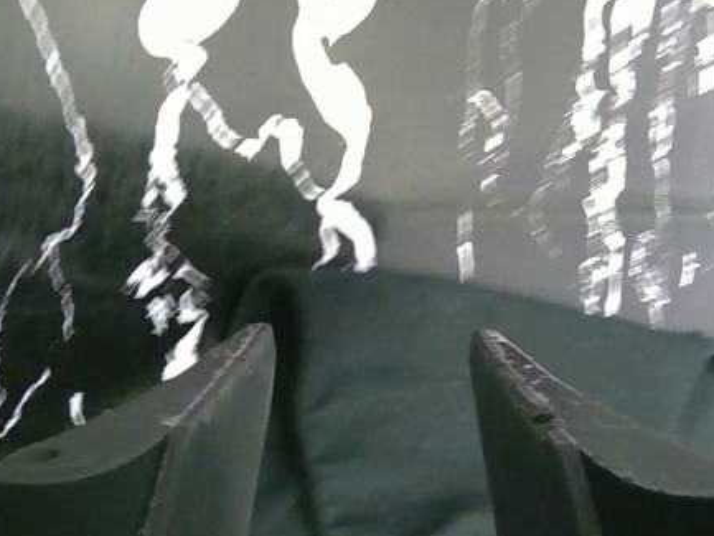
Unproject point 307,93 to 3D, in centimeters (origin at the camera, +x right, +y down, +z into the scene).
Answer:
(-1.3, -4.7, 17.2)

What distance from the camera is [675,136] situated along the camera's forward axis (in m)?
0.29

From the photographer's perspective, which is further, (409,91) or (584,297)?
(584,297)

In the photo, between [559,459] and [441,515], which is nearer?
[559,459]

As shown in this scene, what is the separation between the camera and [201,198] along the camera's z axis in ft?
0.51

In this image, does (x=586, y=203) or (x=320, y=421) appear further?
(x=586, y=203)

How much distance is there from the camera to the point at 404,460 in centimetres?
20.2

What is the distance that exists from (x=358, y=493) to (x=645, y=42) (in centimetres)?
22.3

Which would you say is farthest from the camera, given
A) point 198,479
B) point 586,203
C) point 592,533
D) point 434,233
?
point 586,203

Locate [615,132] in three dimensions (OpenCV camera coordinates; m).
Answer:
(0.108, -0.056, 0.263)

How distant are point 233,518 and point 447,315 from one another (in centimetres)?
10.8

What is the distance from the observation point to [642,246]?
282 millimetres

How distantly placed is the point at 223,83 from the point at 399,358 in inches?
3.70

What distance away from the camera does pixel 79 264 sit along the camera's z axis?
0.461 ft

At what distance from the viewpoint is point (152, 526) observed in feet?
0.25

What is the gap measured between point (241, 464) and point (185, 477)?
0.03 metres

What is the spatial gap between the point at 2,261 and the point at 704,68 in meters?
0.32

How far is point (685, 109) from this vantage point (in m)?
0.30

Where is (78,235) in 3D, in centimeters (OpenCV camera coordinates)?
(-6.0, -0.7, 14.0)

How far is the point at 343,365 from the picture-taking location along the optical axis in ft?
0.60

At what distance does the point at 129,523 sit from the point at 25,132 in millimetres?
94

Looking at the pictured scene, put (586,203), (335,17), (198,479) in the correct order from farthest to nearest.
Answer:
(586,203) > (335,17) > (198,479)

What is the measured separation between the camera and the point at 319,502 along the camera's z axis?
18.3cm
